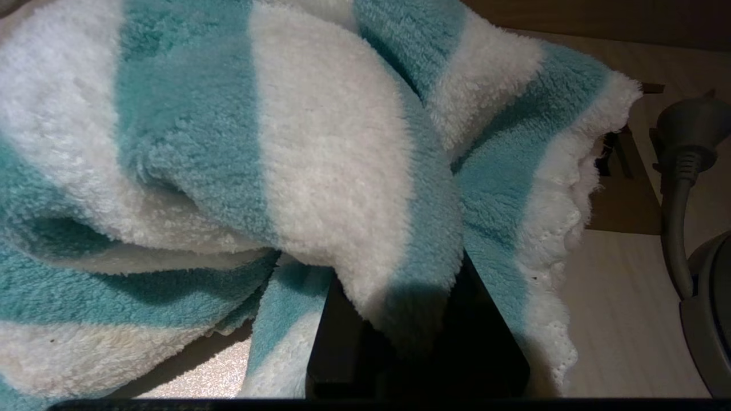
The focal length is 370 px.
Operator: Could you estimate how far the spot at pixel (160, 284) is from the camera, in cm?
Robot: About 12.3 centimeters.
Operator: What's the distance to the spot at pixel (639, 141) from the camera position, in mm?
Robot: I'd say 232 millimeters.
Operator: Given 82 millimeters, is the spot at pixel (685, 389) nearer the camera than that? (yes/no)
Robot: No
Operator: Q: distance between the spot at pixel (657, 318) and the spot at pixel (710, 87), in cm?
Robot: Approximately 19.8 centimeters.
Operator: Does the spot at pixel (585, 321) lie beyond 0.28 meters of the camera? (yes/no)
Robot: No
